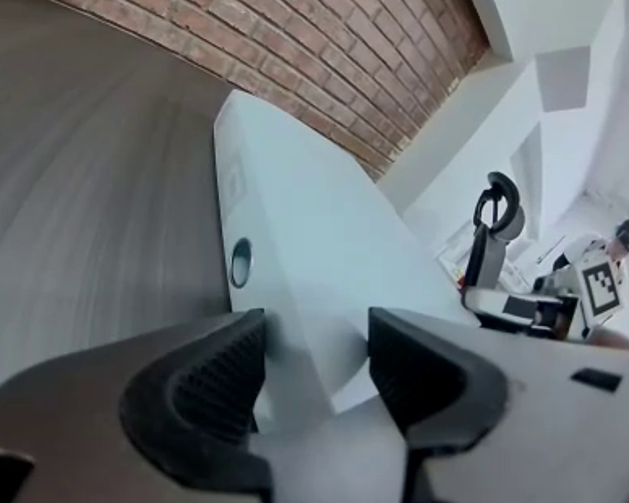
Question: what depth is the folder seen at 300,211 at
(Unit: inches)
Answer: 6.5 in

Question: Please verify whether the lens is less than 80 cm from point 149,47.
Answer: yes

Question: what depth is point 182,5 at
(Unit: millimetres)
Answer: 321 mm

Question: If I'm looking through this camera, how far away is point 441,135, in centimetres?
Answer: 80.6 cm

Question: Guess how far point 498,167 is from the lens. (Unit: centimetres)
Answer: 95.0 cm

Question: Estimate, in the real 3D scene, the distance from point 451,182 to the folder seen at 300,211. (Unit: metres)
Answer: 0.936 m

